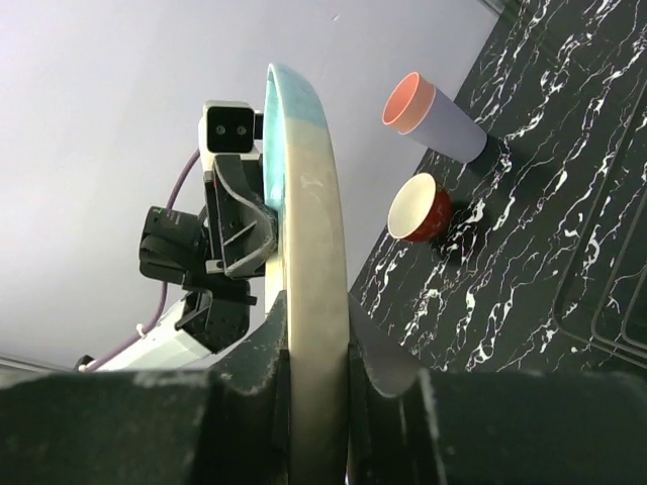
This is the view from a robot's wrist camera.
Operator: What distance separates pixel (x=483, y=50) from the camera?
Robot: 75.5 cm
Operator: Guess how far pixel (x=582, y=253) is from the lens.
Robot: 42.1 cm
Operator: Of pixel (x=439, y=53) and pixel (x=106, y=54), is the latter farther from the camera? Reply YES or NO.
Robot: NO
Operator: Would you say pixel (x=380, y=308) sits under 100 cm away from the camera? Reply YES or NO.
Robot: YES
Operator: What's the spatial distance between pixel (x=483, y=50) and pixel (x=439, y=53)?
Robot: 8.6 cm
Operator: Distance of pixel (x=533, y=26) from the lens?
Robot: 64.8 cm
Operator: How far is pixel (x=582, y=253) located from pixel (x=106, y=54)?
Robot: 73.4 cm
